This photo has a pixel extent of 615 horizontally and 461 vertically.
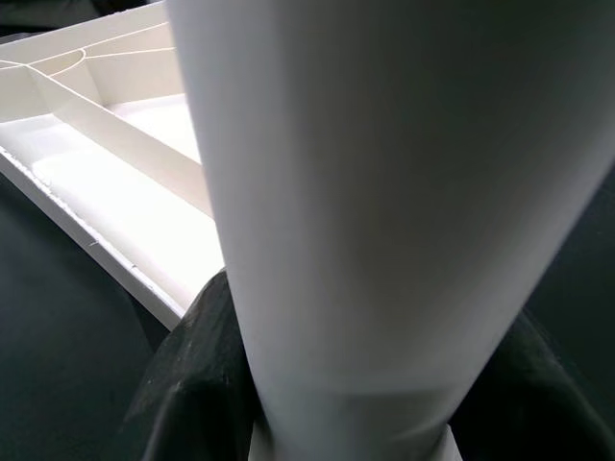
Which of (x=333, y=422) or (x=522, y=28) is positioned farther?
(x=333, y=422)

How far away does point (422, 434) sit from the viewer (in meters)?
0.06

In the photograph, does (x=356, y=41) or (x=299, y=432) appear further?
(x=299, y=432)

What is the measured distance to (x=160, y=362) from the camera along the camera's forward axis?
0.06 m

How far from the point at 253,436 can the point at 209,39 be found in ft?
0.21

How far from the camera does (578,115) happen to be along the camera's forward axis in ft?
0.14

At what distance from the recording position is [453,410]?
61 millimetres

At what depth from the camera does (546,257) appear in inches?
2.27

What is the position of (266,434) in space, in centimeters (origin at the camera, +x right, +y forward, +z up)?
(-0.7, 6.5, -3.5)

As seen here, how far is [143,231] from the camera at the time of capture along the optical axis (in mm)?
173

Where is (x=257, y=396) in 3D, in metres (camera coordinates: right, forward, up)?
(-0.008, 0.064, -0.028)

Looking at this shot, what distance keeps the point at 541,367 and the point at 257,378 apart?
0.143 feet

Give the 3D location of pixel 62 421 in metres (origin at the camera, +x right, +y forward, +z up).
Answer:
(-0.076, 0.121, -0.060)

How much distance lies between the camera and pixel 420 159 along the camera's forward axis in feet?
0.15

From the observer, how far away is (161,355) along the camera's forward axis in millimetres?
60

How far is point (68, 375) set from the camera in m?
0.13

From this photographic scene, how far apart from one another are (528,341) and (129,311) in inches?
5.40

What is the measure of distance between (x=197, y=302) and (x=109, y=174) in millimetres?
168

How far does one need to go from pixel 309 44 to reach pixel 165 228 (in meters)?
0.15

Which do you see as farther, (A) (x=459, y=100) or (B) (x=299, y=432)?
(B) (x=299, y=432)
